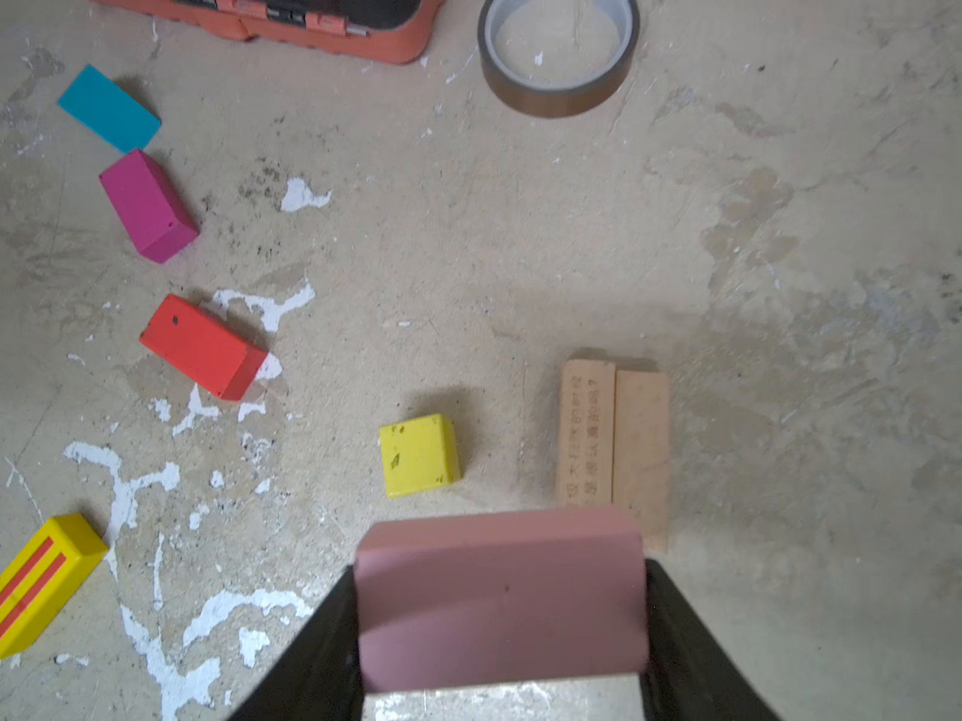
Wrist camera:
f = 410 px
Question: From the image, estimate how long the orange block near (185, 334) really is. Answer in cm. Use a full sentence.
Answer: Tip to tip, the orange block near (185, 334) measures about 6.3 cm.

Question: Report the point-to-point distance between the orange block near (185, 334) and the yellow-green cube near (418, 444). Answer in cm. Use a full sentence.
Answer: The distance separating the orange block near (185, 334) and the yellow-green cube near (418, 444) is roughly 14.4 cm.

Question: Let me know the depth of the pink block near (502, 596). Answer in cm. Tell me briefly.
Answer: The pink block near (502, 596) sits 8.5 cm from the camera.

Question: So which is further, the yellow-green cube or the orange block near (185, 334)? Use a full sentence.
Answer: From the camera's viewpoint, the farther of the yellow-green cube and the orange block near (185, 334) is the orange block.

